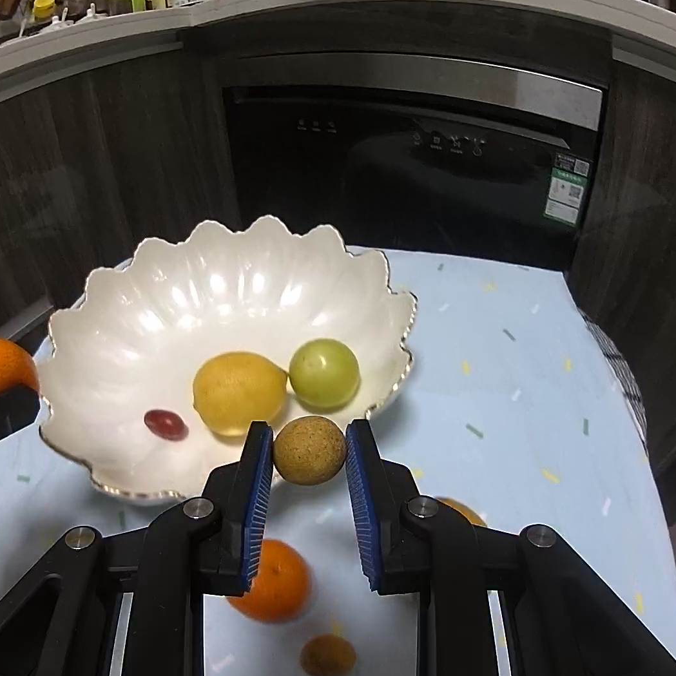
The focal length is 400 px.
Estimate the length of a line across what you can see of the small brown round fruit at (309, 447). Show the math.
Actual size ≈ 2.1 cm
Edge pixels: (309, 416), (309, 486)
Apparent size = 486 - 416 = 70 px
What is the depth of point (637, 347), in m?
0.404
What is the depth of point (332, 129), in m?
0.525
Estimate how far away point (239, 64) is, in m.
0.538
